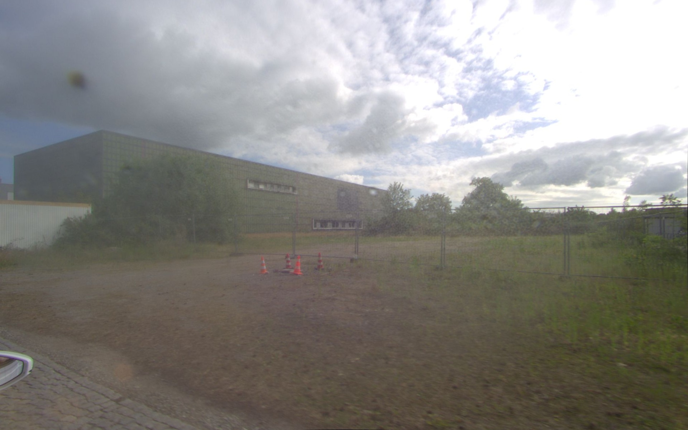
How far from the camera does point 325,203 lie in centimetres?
6529

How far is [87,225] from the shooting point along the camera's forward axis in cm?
1978

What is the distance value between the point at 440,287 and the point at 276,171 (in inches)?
1893

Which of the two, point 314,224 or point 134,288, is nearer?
point 134,288

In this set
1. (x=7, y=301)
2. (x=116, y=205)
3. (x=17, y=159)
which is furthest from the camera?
(x=17, y=159)

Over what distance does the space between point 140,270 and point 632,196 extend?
33.9 meters

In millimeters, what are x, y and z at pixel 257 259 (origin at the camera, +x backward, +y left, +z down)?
(-15181, 3758, 1578)

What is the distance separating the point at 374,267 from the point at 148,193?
18541 mm

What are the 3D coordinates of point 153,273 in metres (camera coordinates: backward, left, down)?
(-11.19, 6.07, 1.59)

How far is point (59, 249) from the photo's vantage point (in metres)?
17.3

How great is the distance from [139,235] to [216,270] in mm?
11960

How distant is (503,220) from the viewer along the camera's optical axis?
61.4 m

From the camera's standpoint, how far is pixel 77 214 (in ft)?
64.6

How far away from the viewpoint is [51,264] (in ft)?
44.0

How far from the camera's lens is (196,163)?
2512 centimetres

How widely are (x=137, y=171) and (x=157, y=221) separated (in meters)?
4.19

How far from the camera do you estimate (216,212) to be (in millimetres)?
25034

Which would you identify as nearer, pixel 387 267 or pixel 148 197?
pixel 387 267

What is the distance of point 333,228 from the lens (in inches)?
2647

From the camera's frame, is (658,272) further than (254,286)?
Yes

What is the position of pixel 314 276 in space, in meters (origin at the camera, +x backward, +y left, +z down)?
(-10.10, 0.85, 1.51)

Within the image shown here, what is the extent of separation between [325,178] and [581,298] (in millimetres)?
59391

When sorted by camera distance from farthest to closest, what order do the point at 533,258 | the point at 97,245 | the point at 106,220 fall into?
the point at 106,220, the point at 97,245, the point at 533,258
